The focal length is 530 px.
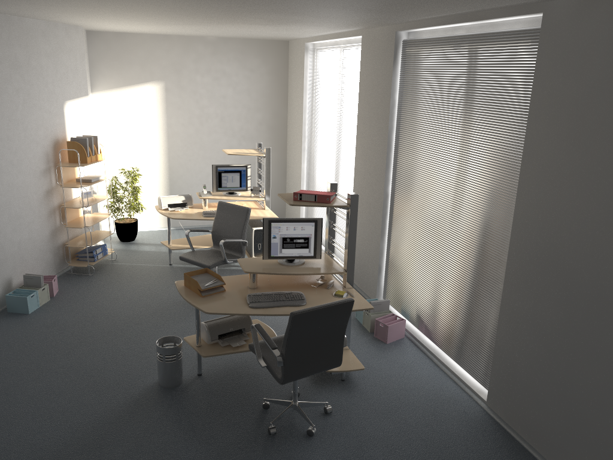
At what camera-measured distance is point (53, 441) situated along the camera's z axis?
12.1ft

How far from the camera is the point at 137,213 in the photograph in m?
8.01

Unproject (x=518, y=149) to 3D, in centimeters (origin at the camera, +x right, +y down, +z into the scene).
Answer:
(151, -58, 379)

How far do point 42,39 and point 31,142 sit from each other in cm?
119

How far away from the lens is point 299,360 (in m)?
3.60

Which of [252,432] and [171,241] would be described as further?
[171,241]

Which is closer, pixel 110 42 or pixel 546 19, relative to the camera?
pixel 546 19

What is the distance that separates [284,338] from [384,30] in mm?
3496

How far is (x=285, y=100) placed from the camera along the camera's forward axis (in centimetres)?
871

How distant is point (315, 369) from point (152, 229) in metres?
5.57

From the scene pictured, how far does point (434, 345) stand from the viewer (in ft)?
16.7

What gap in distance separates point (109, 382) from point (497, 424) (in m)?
3.12

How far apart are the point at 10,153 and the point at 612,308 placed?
223 inches

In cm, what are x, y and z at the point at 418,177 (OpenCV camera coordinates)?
(108, -50, 512)

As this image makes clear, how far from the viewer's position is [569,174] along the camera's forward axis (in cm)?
328

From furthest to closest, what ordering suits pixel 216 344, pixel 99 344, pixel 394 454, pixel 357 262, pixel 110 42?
pixel 110 42 > pixel 357 262 > pixel 99 344 > pixel 216 344 > pixel 394 454

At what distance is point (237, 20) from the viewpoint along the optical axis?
5.29 metres

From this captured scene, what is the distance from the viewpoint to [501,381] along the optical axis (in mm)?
4030

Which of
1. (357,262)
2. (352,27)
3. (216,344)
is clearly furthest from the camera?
(357,262)

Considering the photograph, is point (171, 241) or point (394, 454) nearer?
point (394, 454)

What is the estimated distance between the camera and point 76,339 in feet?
16.7

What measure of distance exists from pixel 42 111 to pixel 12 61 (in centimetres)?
67

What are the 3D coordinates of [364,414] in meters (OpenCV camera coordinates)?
(0.45, 1.42, 4.10)
